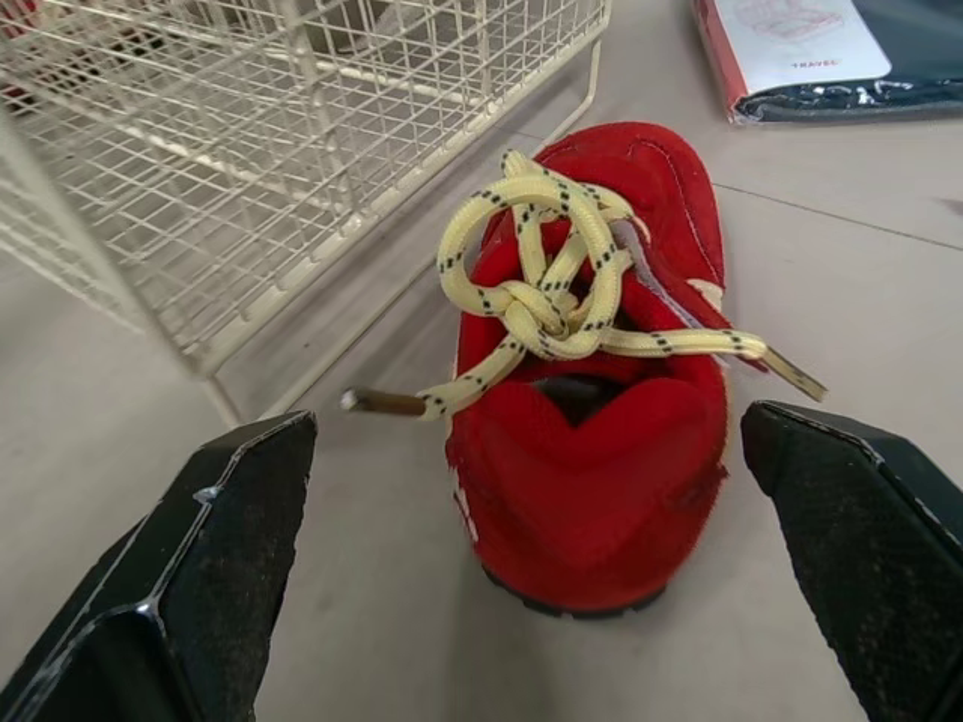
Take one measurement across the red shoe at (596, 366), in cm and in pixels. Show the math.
True size ≈ 6.0 cm
Endpoints: (439, 272), (724, 442)
Size in pixels = √((724 - 439)² + (442 - 272)²) = 332 px
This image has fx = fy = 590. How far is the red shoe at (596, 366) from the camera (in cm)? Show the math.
Distance from the camera = focal length · true size / size in pixels = 590 · 6.0 / 332 = 10.7 cm
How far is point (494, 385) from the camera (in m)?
0.104
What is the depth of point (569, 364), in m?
0.109
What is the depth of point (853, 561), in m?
0.072
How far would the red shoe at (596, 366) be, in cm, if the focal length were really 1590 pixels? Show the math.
Distance from the camera = focal length · true size / size in pixels = 1590 · 6.0 / 332 = 28.7 cm
